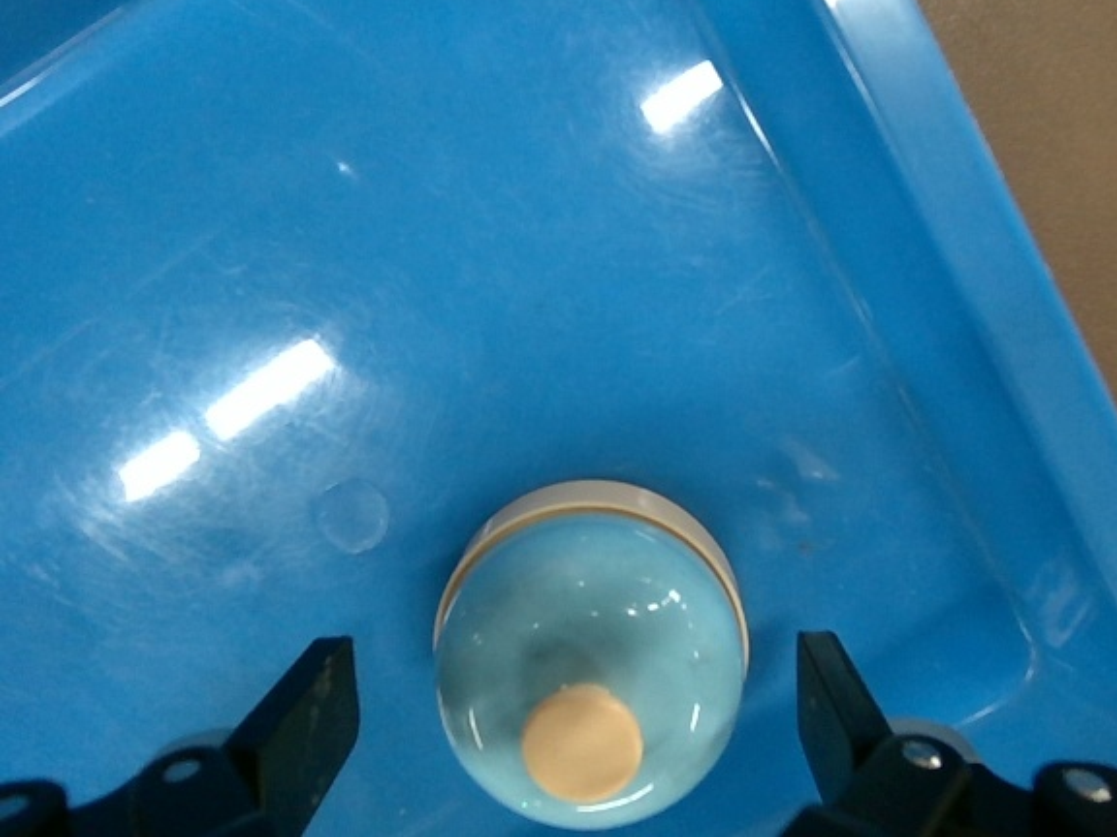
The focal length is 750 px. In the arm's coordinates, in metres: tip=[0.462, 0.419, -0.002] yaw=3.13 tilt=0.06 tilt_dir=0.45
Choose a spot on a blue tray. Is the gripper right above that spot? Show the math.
Blue tray: at (606, 192)
Where the gripper would land: (575, 647)
Gap right in the image ~ 0.008 m
Gap up in the image ~ 0.097 m
Image right, in the arm's axes = (cos(yaw), sin(yaw)) = (cos(3.13), sin(3.13)) = (-1.000, 0.012)
Image up, in the arm's axes = (-sin(yaw), cos(yaw)) = (-0.012, -1.000)
Move = gap right * image right + gap up * image up = 0.008 * (-1.000, 0.012) + 0.097 * (-0.012, -1.000) = (-0.009, -0.097) m
New position = tip + move = (0.462, 0.419) + (-0.009, -0.097) = (0.453, 0.322) m
Distance to move = sqrt((-0.009)**2 + (-0.097)**2) = 0.097 m
Lined up (within 0.02 m)? 0.097 >= 0.02, so no
